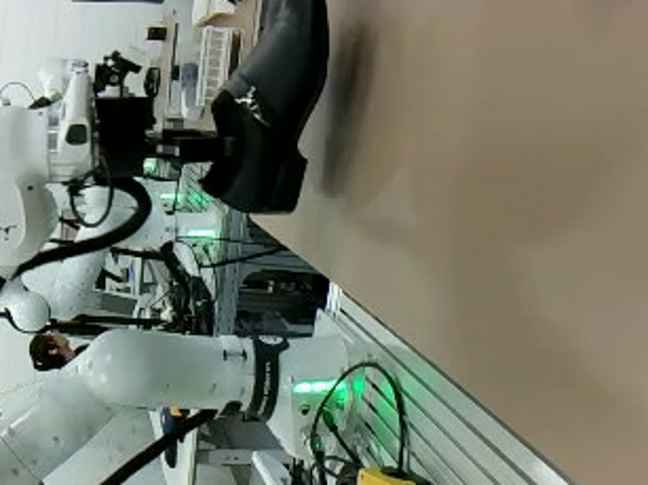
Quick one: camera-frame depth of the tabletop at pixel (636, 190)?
The distance from the camera to the tabletop at pixel (636, 190) is 40.6 centimeters.
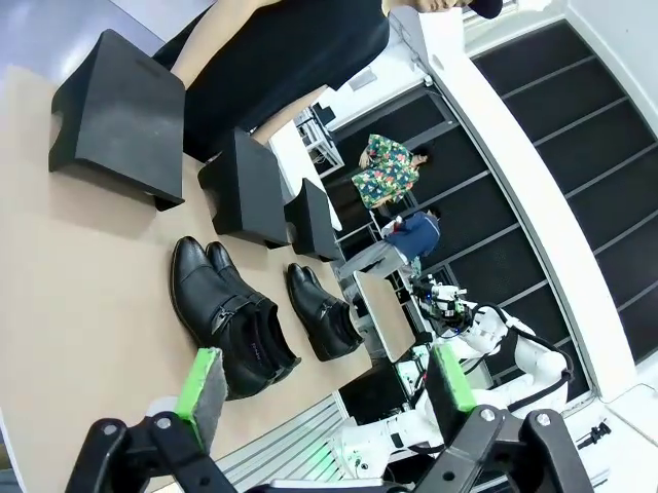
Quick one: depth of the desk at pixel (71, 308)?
The distance from the camera to the desk at pixel (71, 308) is 34.9 centimeters.
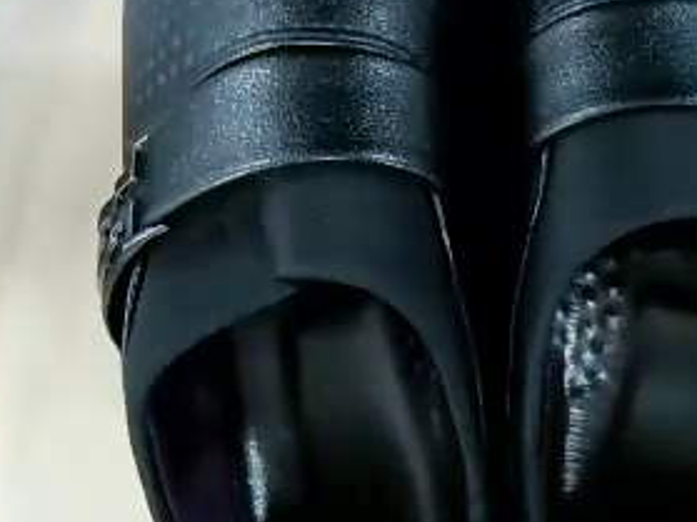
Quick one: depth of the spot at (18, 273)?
The distance from the camera to the spot at (18, 273) is 34.5 centimeters.
